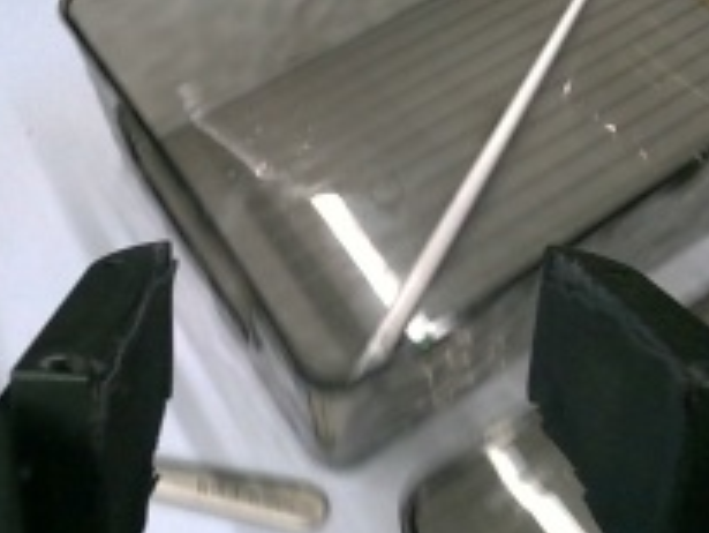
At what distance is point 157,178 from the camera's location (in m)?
0.229

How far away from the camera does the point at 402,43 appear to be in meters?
0.316

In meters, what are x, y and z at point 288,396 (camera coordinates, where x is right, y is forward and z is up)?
(-0.019, 0.210, -0.036)

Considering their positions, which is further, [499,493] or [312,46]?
[312,46]

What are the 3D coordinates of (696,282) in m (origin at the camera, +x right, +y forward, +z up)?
(0.112, 0.259, -0.005)

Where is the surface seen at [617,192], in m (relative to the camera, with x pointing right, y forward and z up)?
(0.093, 0.279, 0.027)

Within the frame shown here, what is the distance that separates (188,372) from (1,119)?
0.146m

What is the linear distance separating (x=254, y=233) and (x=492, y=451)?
0.110 metres

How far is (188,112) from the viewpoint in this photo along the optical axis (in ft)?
0.965

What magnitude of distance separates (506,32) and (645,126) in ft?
0.225

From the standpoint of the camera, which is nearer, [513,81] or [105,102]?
[105,102]

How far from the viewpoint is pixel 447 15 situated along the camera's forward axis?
1.063 feet

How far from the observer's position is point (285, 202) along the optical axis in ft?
0.911

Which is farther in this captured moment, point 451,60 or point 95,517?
point 451,60

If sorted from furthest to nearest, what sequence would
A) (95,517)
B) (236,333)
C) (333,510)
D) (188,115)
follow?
(188,115)
(236,333)
(333,510)
(95,517)

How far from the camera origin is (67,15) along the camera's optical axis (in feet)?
0.721

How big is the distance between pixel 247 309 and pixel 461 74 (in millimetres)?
160

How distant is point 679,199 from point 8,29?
0.288 m

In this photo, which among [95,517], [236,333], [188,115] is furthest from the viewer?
[188,115]

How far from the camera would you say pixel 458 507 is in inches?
8.84

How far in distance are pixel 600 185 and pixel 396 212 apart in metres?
0.074

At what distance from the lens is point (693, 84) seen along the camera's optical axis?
30.3cm

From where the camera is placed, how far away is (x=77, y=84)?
1.020 ft
